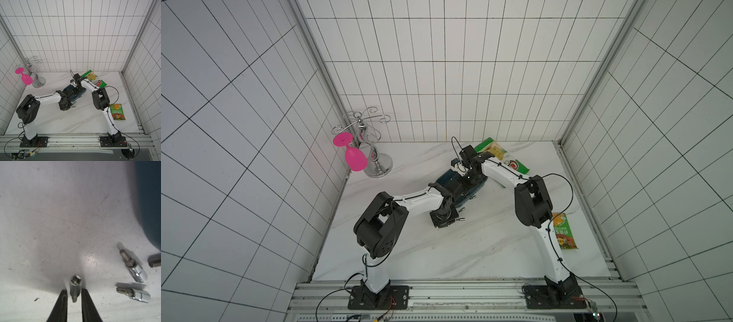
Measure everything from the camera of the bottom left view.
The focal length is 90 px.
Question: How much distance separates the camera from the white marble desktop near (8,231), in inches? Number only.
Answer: 2.2

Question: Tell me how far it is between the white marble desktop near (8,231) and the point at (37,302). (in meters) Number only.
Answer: 0.077

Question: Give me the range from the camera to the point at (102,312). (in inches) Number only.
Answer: 4.8

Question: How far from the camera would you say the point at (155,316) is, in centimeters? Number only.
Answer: 15.4

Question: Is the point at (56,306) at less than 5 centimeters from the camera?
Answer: no

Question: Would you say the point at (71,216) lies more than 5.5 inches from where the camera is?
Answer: no

